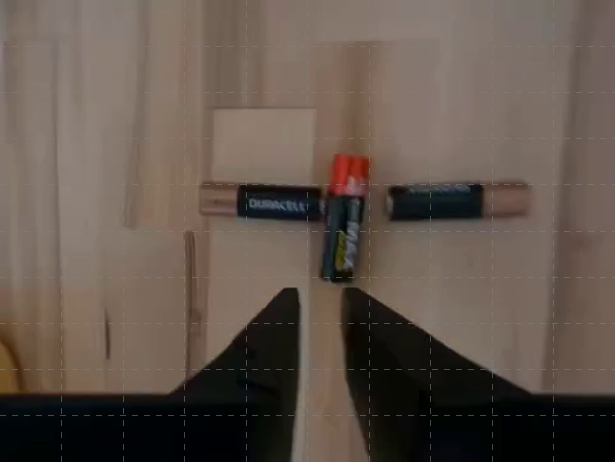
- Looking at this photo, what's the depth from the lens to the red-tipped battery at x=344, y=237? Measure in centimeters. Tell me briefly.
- Its depth is about 15.5 centimetres.
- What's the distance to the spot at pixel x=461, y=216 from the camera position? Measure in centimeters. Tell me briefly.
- I'd estimate 15.4 centimetres.
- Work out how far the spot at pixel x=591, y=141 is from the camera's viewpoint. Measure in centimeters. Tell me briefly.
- Roughly 15.9 centimetres.
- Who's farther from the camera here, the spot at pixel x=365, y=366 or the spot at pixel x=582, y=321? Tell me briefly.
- The spot at pixel x=582, y=321 is farther.
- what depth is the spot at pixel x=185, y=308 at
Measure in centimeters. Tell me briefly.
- I'd say 17.7 centimetres.
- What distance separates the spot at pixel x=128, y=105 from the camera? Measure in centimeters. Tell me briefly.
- Close to 17.0 centimetres.
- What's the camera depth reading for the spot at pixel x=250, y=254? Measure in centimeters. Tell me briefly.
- That's 17.2 centimetres.
